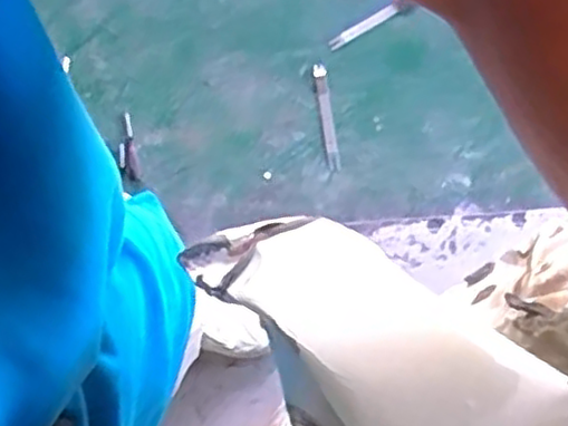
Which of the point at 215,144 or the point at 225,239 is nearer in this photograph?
the point at 225,239

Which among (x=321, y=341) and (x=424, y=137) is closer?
(x=321, y=341)

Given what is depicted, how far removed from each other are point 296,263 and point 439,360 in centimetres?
8.2

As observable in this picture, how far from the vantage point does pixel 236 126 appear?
66.34 inches

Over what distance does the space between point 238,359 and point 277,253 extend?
1.069 metres

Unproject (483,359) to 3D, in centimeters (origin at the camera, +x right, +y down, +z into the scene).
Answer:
(8.0, 5.9, 30.6)

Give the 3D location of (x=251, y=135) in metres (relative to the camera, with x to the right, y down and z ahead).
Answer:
(-0.068, -0.165, 1.679)

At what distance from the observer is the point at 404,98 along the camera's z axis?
1.686 metres

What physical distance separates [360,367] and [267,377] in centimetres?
109.4

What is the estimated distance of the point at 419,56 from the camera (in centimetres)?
171.1

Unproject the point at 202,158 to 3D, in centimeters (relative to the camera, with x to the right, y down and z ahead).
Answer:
(-17.2, -11.5, 168.4)

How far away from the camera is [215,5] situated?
169.7 centimetres

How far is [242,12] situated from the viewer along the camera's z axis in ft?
5.544

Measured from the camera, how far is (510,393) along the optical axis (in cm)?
30.0

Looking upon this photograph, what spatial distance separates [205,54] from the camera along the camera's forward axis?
169.7cm

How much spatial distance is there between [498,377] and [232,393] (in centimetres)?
114.0

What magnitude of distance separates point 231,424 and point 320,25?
2.765ft

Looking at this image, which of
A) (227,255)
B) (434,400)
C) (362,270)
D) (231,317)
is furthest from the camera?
(231,317)

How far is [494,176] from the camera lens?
163.7 cm

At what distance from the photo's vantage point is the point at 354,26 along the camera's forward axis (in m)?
1.626

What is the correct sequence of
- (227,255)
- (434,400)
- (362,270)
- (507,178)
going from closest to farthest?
(434,400) → (362,270) → (227,255) → (507,178)

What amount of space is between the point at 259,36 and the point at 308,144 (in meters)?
0.253

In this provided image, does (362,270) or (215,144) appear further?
(215,144)
